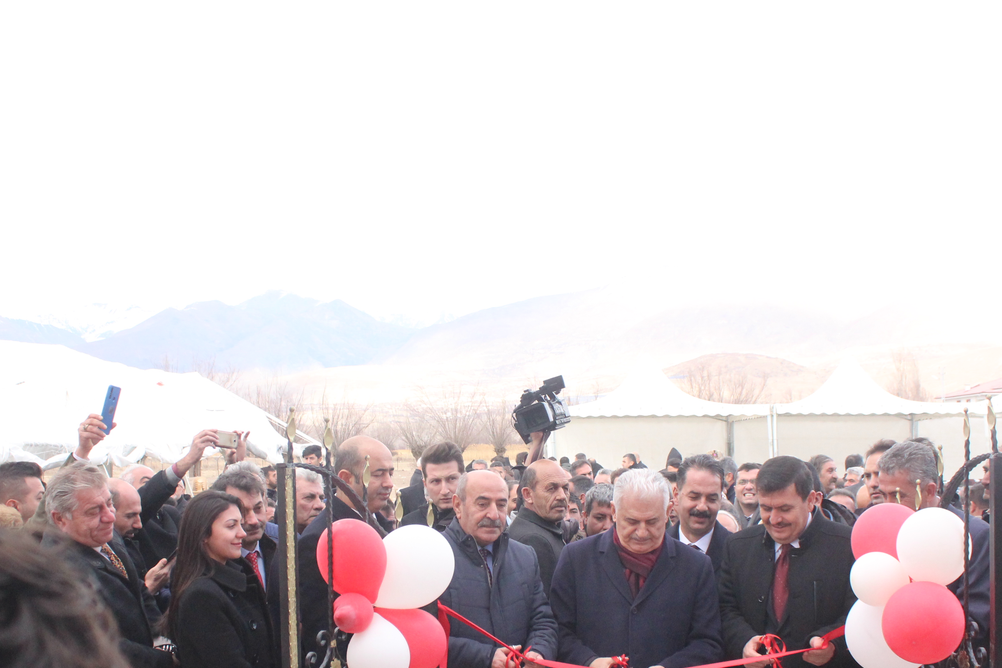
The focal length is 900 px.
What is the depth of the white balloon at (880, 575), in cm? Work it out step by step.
Edge pixels: (856, 596), (896, 559)
Physical size ≈ 20.7 cm
Size in pixels = √((896 - 856)² + (596 - 559)²) = 54 px
Depth = focal length × physical size / size in pixels = 900 × 20.7 / 54 = 345.0 cm
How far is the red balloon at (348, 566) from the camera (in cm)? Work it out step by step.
Edge pixels: (351, 518), (351, 592)
Physical size ≈ 25.5 cm
Size in pixels = 592 - 518 = 74 px
Depth = focal length × physical size / size in pixels = 900 × 25.5 / 74 = 310.1 cm
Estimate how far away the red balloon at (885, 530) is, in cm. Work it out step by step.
Edge pixels: (854, 555), (914, 511)
Physical size ≈ 29.5 cm
Size in pixels = √((914 - 854)² + (555 - 511)²) = 74 px
Depth = focal length × physical size / size in pixels = 900 × 29.5 / 74 = 358.8 cm
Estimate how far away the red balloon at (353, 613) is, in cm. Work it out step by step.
Edge pixels: (332, 612), (374, 612)
Physical size ≈ 14.3 cm
Size in pixels = 374 - 332 = 42 px
Depth = focal length × physical size / size in pixels = 900 × 14.3 / 42 = 306.4 cm
